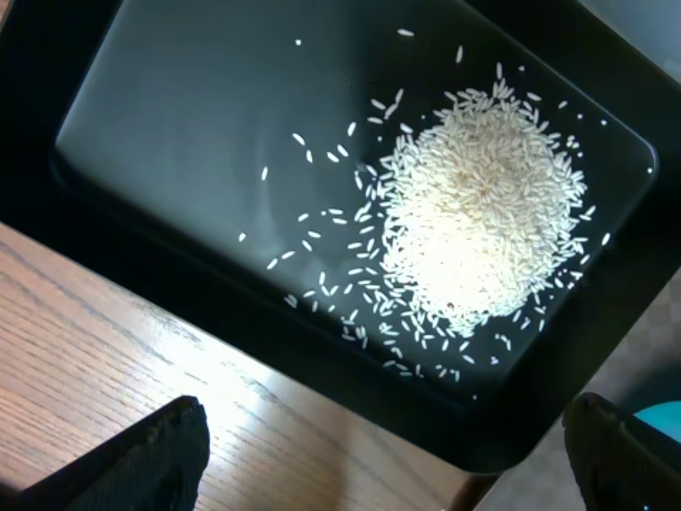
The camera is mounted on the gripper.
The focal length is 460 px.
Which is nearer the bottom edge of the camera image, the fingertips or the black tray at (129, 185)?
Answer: The fingertips
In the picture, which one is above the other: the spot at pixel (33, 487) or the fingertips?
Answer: The fingertips
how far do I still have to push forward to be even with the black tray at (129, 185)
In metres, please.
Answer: 0.133 m
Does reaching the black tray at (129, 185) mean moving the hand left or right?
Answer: Left
